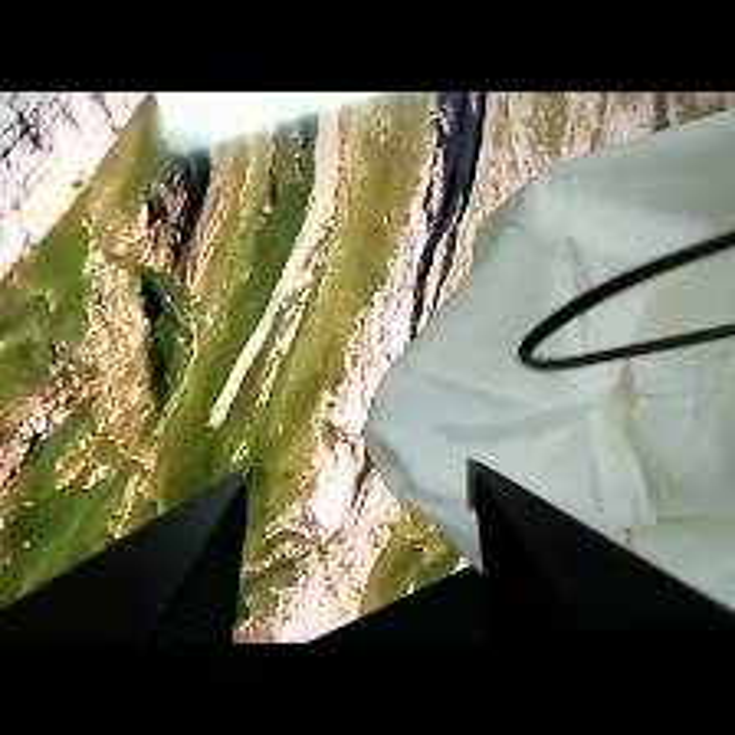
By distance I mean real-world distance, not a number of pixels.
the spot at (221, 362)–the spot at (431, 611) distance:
0.16 metres
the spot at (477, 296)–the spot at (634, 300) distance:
0.08 metres
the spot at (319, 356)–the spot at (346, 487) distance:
0.06 metres
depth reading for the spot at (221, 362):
0.36 metres
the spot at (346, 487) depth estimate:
0.38 metres
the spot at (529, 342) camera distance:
0.39 metres
